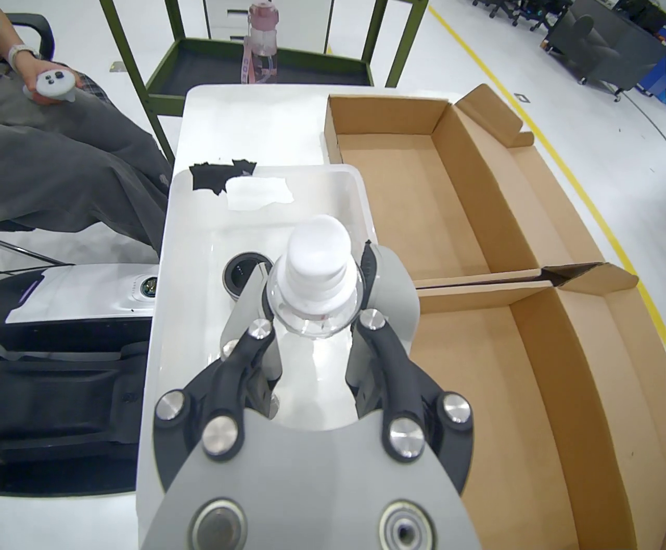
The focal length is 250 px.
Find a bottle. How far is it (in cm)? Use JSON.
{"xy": [262, 16], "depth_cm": 61.6}
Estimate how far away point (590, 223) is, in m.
1.304
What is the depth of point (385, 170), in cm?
41.3
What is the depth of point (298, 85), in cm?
49.2
